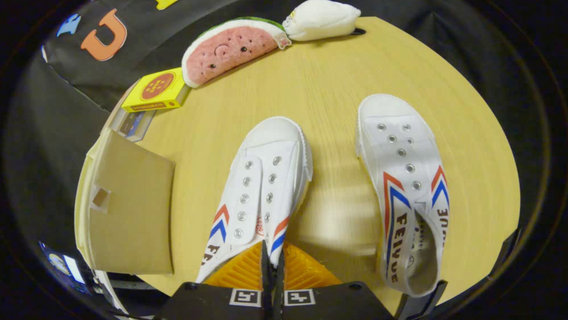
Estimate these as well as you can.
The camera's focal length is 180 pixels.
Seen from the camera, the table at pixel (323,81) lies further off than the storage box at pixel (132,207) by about nine centimetres.
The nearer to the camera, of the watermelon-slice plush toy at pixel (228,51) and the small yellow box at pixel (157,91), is the watermelon-slice plush toy.
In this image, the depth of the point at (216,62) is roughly thirty-seven centimetres.
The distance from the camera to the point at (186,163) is thirty-two centimetres.
